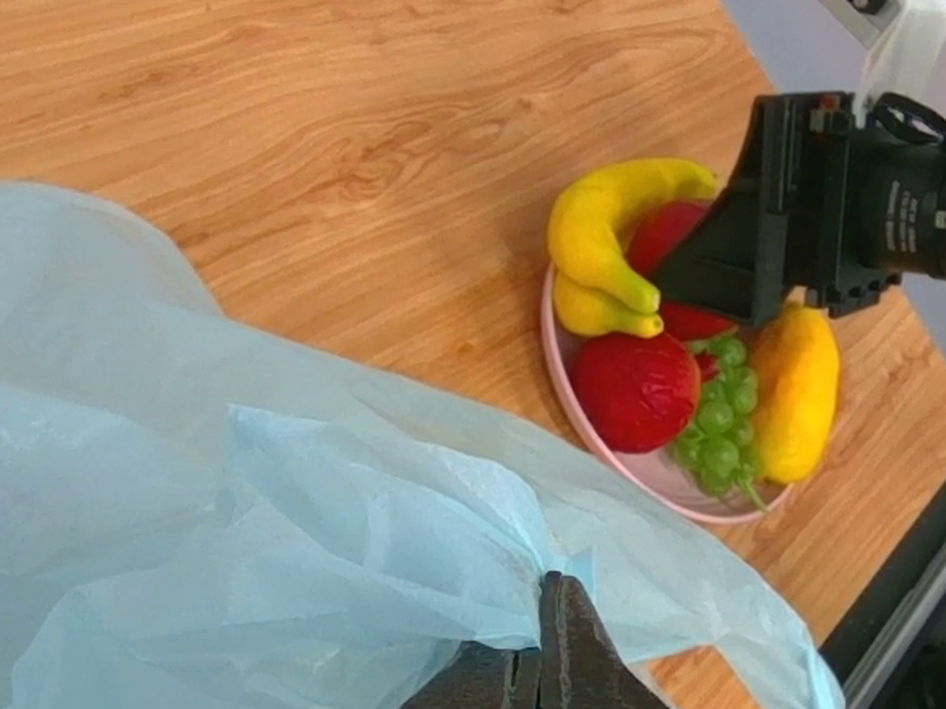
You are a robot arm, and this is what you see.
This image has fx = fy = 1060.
Could you tell me the width of the red fruit at pixel (635, 373)? Give it in mm.
Answer:
The red fruit at pixel (635, 373) measures 63 mm across.
Along the viewing direction, how far away is the red fruit at pixel (635, 373)? Give it in mm.
Answer:
The z-distance from the camera to the red fruit at pixel (635, 373) is 524 mm.
How far is the yellow banana at pixel (591, 312) from me, looking through this camera? Give it in mm.
Answer:
The estimated depth of the yellow banana at pixel (591, 312) from the camera is 528 mm.
